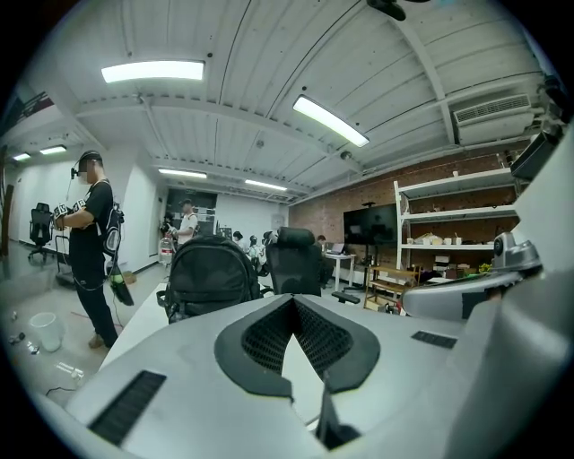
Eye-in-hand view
Locate a backpack and estimate the distance from the camera (m).
=> (211, 273), 0.3 metres
How far from the spot at (348, 194) is the spot at (284, 170)? In m, please. Round it. Number only.
=> 1.8
